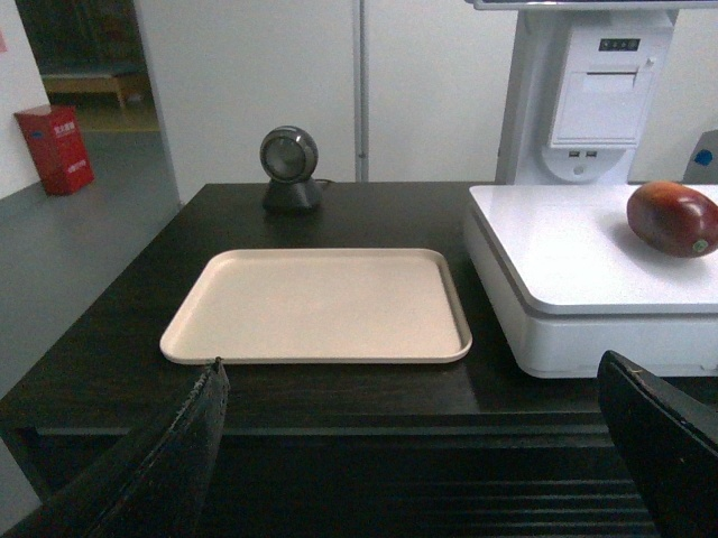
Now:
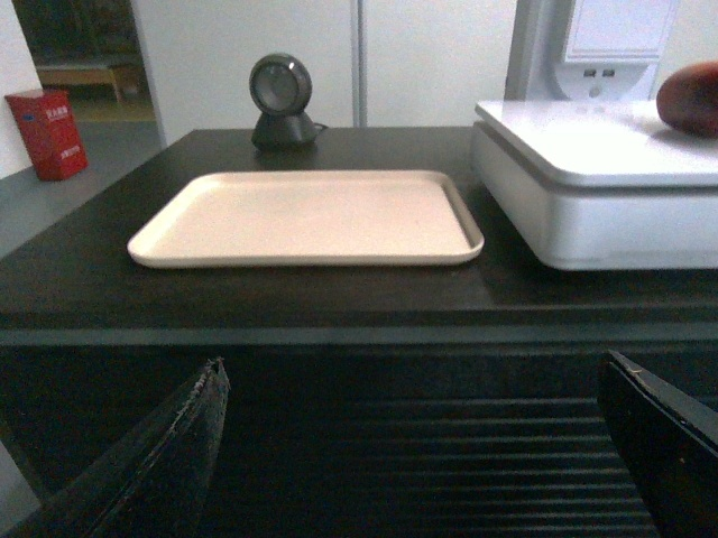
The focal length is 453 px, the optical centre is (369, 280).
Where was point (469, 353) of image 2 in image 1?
[457, 446]
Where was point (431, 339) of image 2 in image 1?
[424, 434]
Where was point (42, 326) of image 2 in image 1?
[91, 424]
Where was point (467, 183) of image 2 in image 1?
[460, 256]
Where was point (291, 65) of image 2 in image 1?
[297, 138]
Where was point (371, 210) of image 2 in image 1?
[373, 293]
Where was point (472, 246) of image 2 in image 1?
[462, 344]
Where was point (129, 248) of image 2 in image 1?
[161, 344]
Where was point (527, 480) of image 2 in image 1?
out of view
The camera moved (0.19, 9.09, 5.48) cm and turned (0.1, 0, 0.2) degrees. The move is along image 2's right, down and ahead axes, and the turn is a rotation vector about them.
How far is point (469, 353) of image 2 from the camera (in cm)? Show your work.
In image 1: (457, 446)
Lens distortion: small
Corrected for the turn = (457, 446) rotated by (-0.1, 0, -0.2) degrees = (458, 447)
Disparity in y = 447 - 353 = 94 px
Pixels from centre = 447 - 280 = 167 px
Depth = (focal length * move down - pixels from centre * move ahead) / disparity = (453 * 9.09 - 167 * 5.48) / 94 = (4117.77 - 915.16) / 94 = 3202.61 / 94 = 34.1 cm
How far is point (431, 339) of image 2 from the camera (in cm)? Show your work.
In image 1: (424, 434)
Lens distortion: small
Corrected for the turn = (424, 434) rotated by (-0.1, 0, -0.2) degrees = (425, 435)
Disparity in y = 435 - 339 = 96 px
Pixels from centre = 435 - 280 = 155 px
Depth = (focal length * move down - pixels from centre * move ahead) / disparity = (453 * 9.09 - 155 * 5.48) / 96 = (4117.77 - 849.4) / 96 = 3268.37 / 96 = 34.0 cm
